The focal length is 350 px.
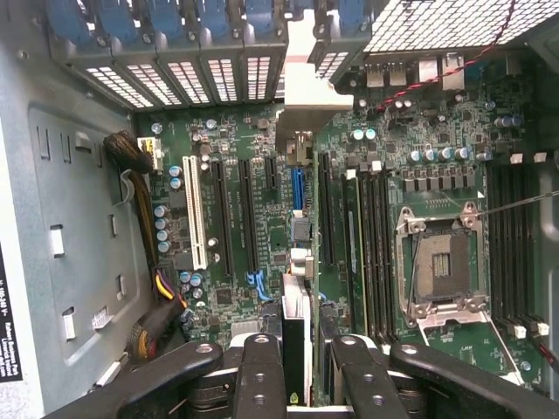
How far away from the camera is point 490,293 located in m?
0.293

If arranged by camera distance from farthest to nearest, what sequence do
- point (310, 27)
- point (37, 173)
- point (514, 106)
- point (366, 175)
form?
point (514, 106) > point (366, 175) > point (310, 27) > point (37, 173)

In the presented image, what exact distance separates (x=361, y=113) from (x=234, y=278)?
16.7 centimetres

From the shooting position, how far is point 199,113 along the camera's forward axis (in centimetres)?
26.6

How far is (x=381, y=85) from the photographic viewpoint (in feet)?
0.853

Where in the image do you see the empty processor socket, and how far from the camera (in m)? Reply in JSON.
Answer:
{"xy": [441, 262], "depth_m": 0.287}

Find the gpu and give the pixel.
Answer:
(295, 314)

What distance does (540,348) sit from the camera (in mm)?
281

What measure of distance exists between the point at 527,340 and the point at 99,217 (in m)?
0.354

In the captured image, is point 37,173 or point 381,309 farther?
point 381,309

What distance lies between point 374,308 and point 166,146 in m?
0.213

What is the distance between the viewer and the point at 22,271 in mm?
127

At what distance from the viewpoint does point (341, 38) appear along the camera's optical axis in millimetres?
164

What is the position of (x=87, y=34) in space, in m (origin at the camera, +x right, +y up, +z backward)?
(-0.084, 0.079, -0.150)

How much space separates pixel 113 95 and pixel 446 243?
27.3 cm

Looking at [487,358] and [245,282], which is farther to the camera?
[487,358]

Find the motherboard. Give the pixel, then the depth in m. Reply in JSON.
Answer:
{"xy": [236, 148], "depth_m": 0.270}

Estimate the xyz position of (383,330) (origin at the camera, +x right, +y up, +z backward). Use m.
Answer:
(0.088, -0.097, -0.285)

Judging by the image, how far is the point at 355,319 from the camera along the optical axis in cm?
28.5

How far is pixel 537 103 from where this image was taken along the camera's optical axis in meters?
0.284
